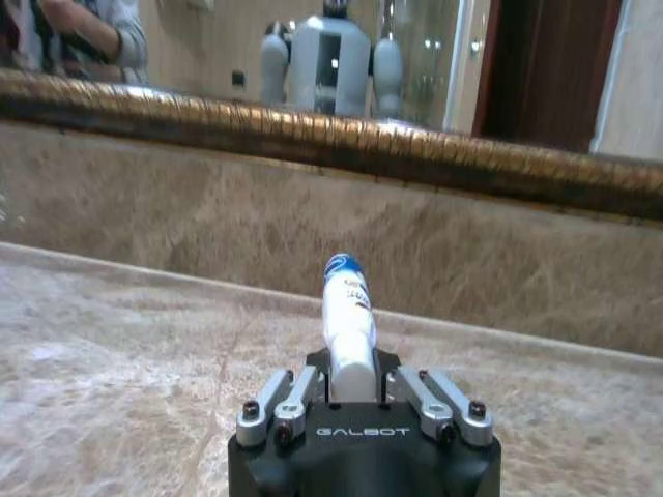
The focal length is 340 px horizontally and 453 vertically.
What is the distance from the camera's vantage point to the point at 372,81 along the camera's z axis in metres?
1.213

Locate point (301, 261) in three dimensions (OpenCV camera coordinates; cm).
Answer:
(-4.3, 0.7, 44.4)

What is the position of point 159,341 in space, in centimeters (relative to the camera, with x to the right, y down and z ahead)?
(-16.4, 6.0, 31.3)

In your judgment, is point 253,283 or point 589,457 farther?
point 253,283

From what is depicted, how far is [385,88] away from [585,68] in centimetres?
58.7

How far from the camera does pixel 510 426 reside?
27.5 centimetres

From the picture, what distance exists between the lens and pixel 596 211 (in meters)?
0.409

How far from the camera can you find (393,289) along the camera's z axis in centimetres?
44.1

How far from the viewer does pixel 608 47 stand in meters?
0.747

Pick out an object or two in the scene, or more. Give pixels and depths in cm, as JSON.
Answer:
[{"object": "white tube", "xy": [347, 305], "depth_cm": 23.8}]

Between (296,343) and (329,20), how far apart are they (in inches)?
41.47

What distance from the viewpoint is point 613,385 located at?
356mm

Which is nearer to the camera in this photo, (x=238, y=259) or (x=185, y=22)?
(x=238, y=259)

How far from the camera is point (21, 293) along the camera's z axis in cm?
35.7

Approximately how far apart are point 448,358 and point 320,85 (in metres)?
0.960

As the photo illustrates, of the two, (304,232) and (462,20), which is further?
(462,20)

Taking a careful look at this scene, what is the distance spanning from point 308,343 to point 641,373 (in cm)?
38.5

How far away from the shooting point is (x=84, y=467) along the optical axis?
19.1 cm
